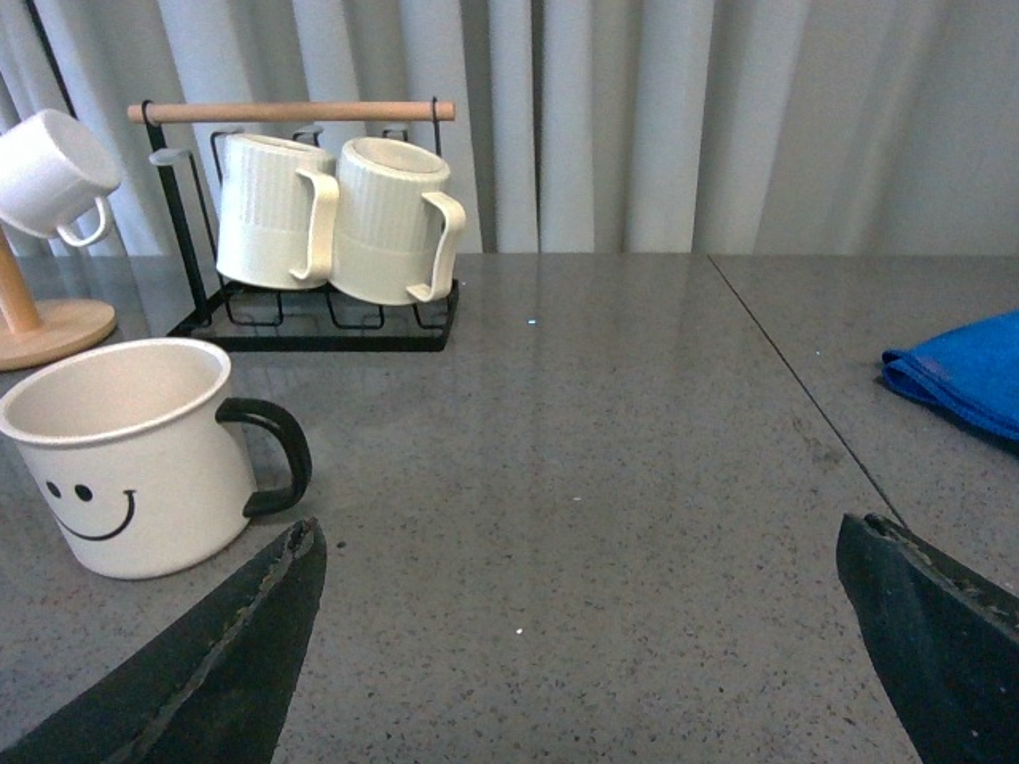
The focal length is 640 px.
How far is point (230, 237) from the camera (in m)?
0.455
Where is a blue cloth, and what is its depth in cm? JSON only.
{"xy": [964, 373], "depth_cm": 42.1}
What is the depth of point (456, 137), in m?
0.669
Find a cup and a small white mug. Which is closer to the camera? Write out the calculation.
Cup: pixel (124, 430), depth ≈ 25.8 cm
Small white mug: pixel (281, 191), depth ≈ 43.6 cm
Compare the depths: 25.8 < 43.6
Answer: cup
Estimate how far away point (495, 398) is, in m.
0.445
